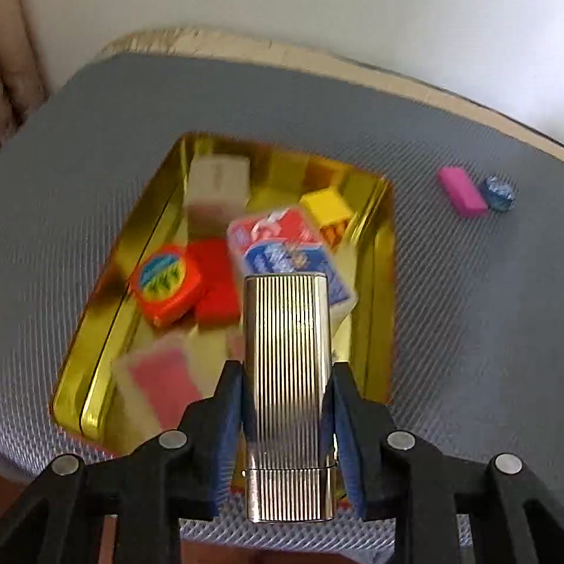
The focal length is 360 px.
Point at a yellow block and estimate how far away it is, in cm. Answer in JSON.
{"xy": [327, 210], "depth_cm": 27.6}
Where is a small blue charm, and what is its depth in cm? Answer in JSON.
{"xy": [498, 193], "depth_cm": 33.6}
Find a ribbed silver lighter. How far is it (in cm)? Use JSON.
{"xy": [287, 374], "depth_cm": 11.2}
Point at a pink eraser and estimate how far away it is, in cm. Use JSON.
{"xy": [461, 190], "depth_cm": 33.9}
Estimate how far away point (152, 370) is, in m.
0.208
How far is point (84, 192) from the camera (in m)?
0.295
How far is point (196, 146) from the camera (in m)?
0.272
